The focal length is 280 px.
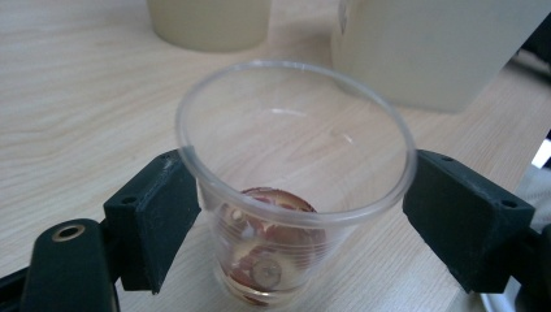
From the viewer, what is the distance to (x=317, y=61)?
316 millimetres

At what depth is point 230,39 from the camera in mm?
293

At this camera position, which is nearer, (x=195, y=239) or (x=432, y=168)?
(x=432, y=168)

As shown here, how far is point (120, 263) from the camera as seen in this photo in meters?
0.066

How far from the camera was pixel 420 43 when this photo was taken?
0.232 meters

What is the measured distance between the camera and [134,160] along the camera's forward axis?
18.4 centimetres

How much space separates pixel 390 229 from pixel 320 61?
0.210 m

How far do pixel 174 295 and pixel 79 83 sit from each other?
0.197 m

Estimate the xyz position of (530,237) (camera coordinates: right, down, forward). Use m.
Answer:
(0.061, 0.019, 0.067)

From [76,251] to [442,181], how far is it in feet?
0.307

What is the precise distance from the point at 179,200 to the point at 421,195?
7.6cm

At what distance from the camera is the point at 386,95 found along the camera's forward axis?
0.891 feet

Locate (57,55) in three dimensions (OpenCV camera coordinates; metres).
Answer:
(-0.200, -0.093, 0.257)

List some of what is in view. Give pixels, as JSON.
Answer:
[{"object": "plastic cup", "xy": [295, 189]}]

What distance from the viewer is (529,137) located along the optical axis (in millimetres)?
270

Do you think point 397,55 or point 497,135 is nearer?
point 397,55

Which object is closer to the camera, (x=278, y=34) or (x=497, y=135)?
(x=497, y=135)

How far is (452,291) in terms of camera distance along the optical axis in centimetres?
15.0
